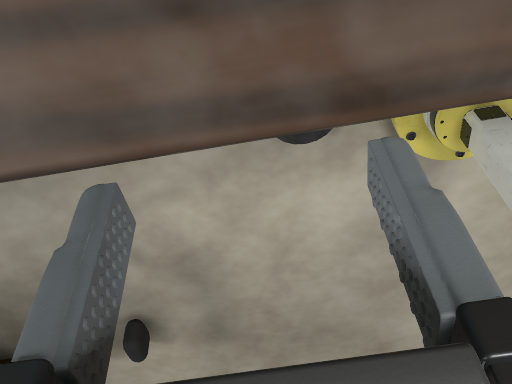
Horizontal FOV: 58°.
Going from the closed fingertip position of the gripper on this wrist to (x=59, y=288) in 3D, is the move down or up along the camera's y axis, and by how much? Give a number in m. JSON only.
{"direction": "down", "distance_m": 0.024}

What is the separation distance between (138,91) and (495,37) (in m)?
0.164

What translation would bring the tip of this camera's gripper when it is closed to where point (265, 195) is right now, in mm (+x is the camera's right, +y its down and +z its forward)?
(30, 13, 1184)

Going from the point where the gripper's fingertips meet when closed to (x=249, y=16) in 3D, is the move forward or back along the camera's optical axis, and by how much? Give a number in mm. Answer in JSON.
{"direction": "forward", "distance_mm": 62}

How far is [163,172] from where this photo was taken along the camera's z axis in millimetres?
1237

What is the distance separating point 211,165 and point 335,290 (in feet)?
2.343

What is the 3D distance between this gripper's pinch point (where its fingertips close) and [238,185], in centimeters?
115.4

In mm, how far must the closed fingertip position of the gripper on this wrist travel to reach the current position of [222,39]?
94

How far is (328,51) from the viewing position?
8.06 inches

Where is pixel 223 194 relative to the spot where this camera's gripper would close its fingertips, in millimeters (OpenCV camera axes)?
(-89, 10, 1172)

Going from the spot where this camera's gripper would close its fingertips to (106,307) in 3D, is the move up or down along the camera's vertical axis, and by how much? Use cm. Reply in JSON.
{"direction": "down", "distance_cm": 3.0}

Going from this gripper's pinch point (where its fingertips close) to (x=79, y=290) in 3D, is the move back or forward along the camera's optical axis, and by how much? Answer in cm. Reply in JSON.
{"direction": "back", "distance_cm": 3.1}

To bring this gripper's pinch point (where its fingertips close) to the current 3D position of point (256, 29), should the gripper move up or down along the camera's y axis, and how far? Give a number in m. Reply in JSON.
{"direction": "up", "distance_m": 0.067}

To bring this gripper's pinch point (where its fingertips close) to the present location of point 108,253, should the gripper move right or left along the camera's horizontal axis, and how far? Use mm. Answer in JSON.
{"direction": "left", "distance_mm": 33}

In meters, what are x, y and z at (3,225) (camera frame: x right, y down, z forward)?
(-0.736, 0.098, 1.334)

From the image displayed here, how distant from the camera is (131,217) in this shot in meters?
0.134

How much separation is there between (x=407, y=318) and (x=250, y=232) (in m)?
0.805

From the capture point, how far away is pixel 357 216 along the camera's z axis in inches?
54.86

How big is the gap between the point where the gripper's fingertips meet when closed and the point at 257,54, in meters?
0.094

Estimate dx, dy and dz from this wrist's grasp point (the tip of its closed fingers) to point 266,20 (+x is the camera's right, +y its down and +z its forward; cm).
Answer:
(0.8, -7.0, 6.4)
